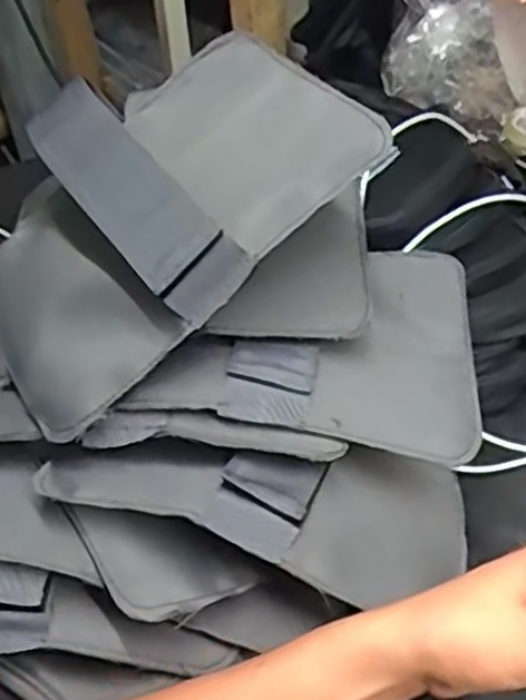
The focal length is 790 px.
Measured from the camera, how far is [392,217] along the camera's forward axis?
2.093 feet

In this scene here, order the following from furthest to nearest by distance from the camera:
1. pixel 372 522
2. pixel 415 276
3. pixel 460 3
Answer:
pixel 460 3, pixel 415 276, pixel 372 522

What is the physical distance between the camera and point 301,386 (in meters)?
0.469

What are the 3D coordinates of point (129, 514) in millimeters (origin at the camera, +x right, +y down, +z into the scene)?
(-73, 91, 437)

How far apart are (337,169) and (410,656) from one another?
10.15 inches

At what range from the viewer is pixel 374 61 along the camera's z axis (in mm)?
1075

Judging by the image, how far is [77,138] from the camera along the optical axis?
1.633ft

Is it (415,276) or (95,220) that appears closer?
(95,220)

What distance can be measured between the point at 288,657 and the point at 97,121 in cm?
33.2

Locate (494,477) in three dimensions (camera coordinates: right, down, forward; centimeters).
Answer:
(18.0, 10.0, 60.7)

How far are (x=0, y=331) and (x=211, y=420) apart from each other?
7.04 inches

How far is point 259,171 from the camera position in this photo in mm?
466

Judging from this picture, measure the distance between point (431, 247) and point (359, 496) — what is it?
248 mm

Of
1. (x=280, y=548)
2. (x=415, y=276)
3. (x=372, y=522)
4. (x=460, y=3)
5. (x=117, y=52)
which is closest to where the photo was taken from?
(x=280, y=548)

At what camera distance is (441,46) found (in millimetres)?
882

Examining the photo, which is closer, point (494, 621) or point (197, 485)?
point (494, 621)

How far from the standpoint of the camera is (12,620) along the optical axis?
17.72 inches

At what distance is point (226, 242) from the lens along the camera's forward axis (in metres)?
0.440

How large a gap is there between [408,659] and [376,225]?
0.390 meters

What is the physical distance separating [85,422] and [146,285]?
0.085 m

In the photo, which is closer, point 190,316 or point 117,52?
point 190,316

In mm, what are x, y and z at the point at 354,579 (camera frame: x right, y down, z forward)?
(53, 133, 450)

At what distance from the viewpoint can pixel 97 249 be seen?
0.487m
